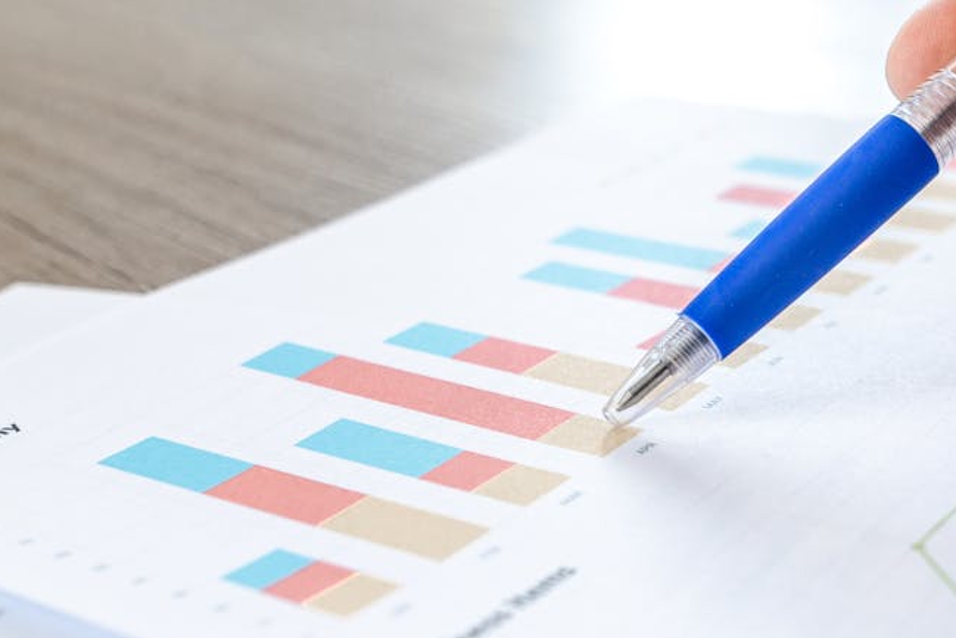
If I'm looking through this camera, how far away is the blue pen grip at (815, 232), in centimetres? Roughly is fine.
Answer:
Approximately 33 cm
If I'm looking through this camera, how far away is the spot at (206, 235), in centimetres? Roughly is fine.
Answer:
Approximately 42 cm
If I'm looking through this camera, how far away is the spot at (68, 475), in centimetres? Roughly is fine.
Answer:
Approximately 32 cm
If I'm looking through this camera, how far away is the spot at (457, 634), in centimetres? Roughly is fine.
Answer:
Approximately 28 cm
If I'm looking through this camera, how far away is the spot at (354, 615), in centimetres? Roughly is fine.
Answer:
Approximately 28 cm
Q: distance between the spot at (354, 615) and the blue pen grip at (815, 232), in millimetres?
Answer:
Approximately 90 mm
